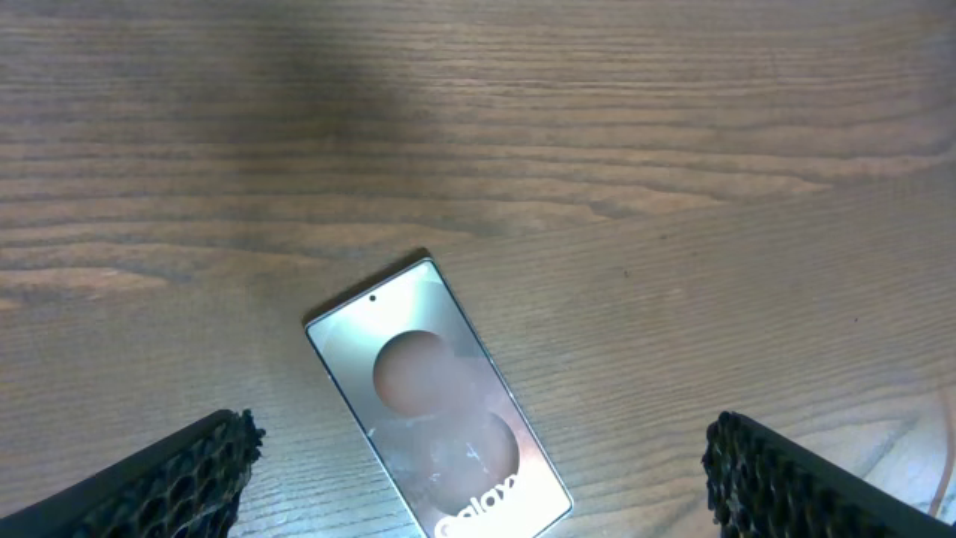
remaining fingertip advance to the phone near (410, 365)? Close to 13.7 cm.
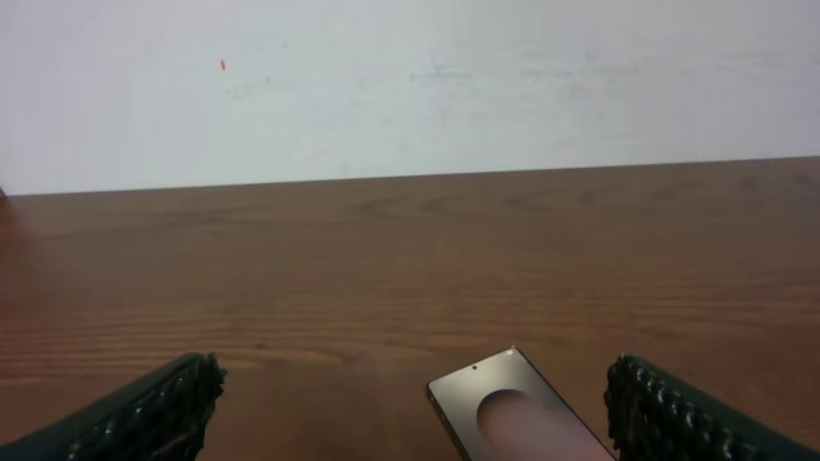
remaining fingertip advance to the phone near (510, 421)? Close to 11.1 cm.
